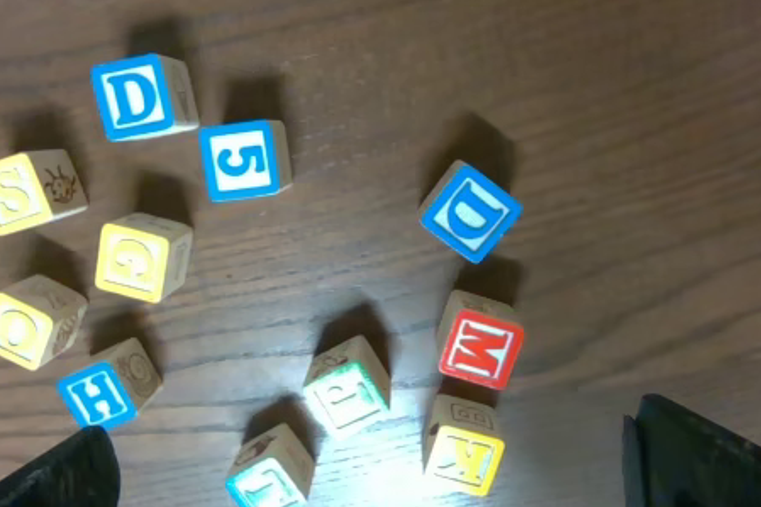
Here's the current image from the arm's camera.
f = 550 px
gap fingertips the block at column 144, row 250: 17.2 centimetres
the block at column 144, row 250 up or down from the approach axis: down
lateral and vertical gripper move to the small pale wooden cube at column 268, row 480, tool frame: 4.2 centimetres to the left / 13.2 centimetres down
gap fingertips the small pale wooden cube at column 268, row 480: 18.1 centimetres
